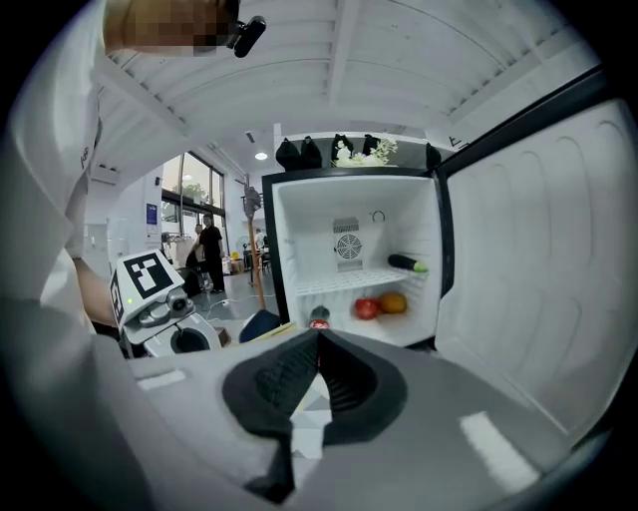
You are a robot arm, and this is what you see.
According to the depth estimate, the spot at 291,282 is 32.1 cm from the camera.
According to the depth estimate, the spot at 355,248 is 50.8 cm from the camera.
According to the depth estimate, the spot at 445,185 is 24.9 cm from the camera.
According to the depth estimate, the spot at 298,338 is 9.1 cm from the camera.
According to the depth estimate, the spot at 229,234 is 534.9 cm from the camera.
